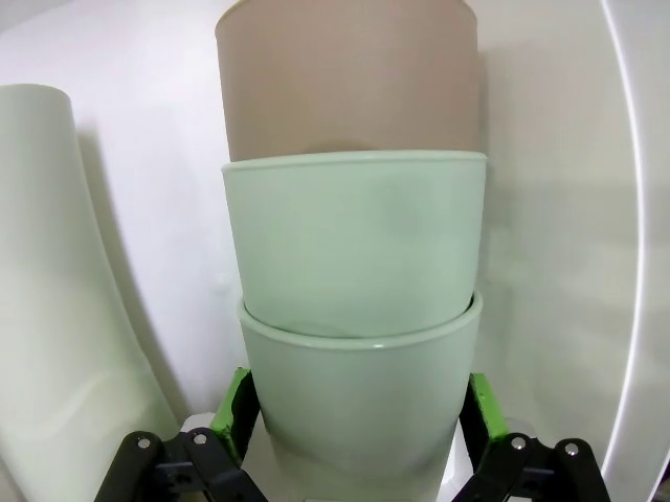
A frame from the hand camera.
How far does the camera sit from the surface at (546, 473)?
A. 80 millimetres
B. 8 millimetres
C. 17 millimetres
D. 37 millimetres

A. 80 millimetres

How far does the camera sit from the surface at (148, 439)?
A. 19 millimetres
B. 9 millimetres
C. 89 millimetres
D. 41 millimetres

C. 89 millimetres

How far does the camera sit from the surface at (192, 445)?
A. 176 millimetres
B. 91 millimetres
C. 47 millimetres

B. 91 millimetres

How far does the camera sit from the surface at (583, 485)?
A. 17 millimetres
B. 35 millimetres
C. 69 millimetres
D. 9 millimetres

C. 69 millimetres

